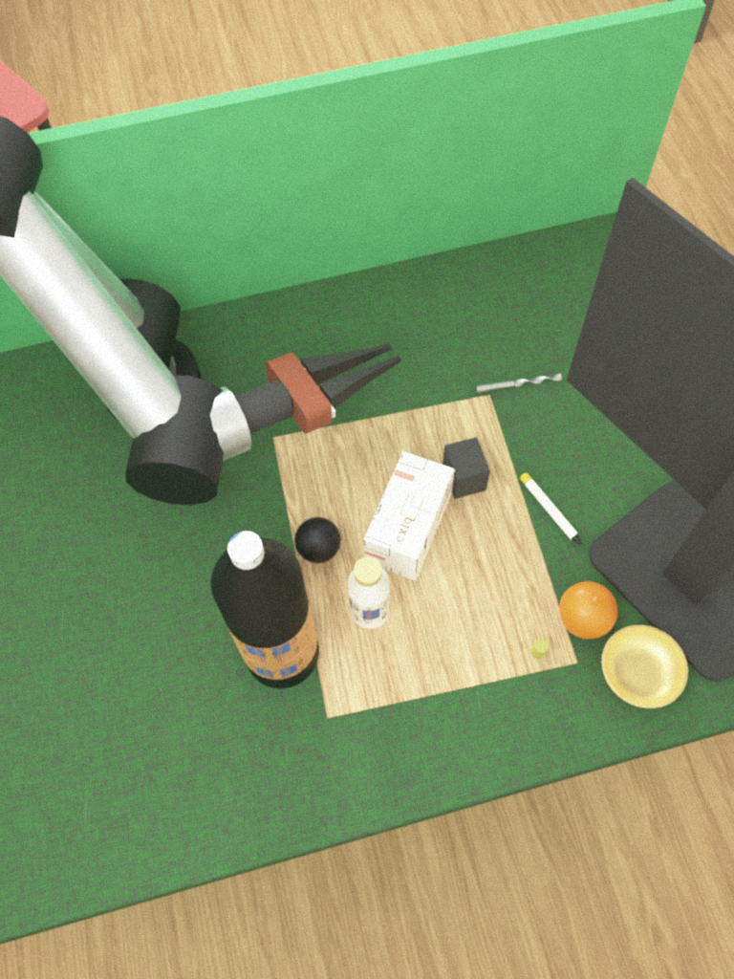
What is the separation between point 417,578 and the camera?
3.688 ft

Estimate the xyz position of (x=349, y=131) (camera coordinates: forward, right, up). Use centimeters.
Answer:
(112.0, -2.2, 43.7)

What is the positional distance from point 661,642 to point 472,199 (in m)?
0.652

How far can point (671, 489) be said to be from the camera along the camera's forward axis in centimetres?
116.0

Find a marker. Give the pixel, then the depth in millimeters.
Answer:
(550, 508), 1151 millimeters

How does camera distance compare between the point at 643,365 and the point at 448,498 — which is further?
the point at 448,498

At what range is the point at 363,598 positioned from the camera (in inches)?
39.89

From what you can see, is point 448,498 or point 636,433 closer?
point 636,433

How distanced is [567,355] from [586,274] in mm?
147

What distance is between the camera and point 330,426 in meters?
1.226

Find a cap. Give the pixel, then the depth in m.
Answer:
[539, 648], 1.052 m

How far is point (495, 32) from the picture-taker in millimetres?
2689

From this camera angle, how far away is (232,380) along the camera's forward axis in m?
1.264

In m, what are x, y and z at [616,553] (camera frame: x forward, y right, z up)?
(1.123, 0.306, -0.078)

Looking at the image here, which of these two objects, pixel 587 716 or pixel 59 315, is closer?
pixel 59 315

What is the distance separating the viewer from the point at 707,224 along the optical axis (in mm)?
2337

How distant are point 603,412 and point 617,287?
19.2 cm

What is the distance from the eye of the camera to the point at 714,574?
1.014 metres

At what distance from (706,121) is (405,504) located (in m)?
1.951
